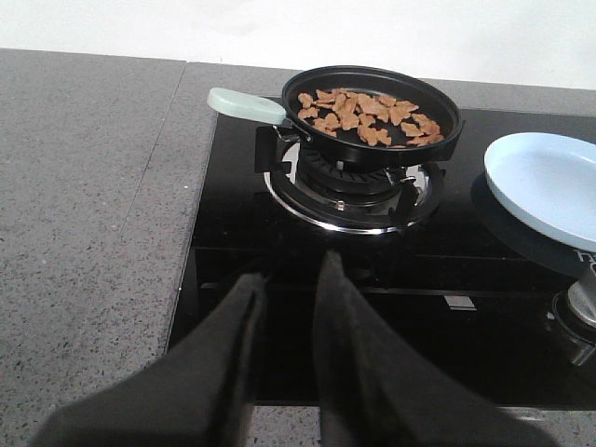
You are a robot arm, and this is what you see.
(1) From the viewpoint of this shot, is point 453,182 under 10 in away? Return JSON.
Solution: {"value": false}
(2) Could you estimate how far point 78,44 is from the camera in inches? A rough figure will do. Return JSON.
Solution: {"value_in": 26}
(3) In terms of distance to the camera, which is greater: point 167,368 or point 61,365? Return JSON.
Solution: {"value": "point 61,365"}
(4) What's the range from the camera to point 193,71 in inches? A rough figure will do. Return JSON.
Solution: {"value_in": 26}
(5) please estimate depth for point 448,110
(in inches) A rough figure will do. Return JSON.
Solution: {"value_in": 17}
